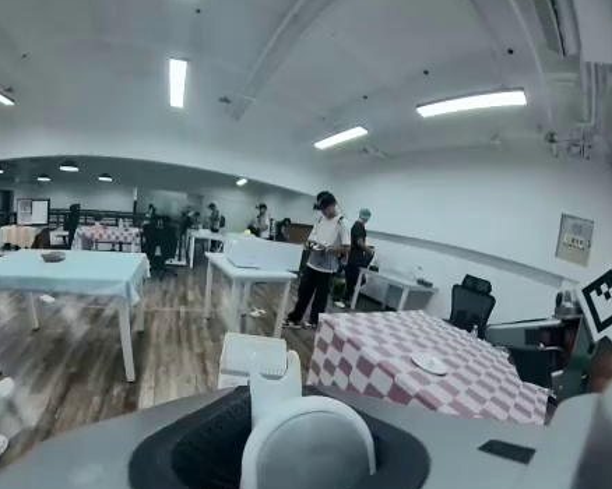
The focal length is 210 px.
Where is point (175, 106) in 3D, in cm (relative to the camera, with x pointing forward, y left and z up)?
(341.6, 237.9, 280.2)

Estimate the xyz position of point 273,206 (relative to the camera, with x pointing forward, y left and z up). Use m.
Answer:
(5.989, 0.903, 1.099)

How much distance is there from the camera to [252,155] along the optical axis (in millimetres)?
4492

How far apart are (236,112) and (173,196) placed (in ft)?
7.700

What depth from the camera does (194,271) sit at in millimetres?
3869

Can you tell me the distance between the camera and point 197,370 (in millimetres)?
1273

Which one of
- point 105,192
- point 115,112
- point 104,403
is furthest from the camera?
point 105,192

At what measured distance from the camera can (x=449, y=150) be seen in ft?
10.988

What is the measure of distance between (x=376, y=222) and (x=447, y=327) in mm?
3453

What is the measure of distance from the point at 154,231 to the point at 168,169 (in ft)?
7.657

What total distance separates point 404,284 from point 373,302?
55.06 inches

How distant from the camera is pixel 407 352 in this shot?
795 millimetres

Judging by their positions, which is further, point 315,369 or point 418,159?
point 418,159

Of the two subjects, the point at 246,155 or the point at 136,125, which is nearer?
the point at 136,125

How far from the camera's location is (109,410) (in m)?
0.661

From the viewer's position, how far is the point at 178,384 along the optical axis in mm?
1076

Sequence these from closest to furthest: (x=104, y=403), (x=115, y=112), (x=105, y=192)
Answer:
(x=104, y=403)
(x=115, y=112)
(x=105, y=192)

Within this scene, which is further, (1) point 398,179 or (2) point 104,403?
(1) point 398,179

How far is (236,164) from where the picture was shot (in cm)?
434.7

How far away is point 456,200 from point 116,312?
4.946m

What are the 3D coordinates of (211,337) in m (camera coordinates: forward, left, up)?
(1.794, 0.911, -0.893)

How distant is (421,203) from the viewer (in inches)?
147.13

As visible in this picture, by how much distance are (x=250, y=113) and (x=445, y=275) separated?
15.864ft
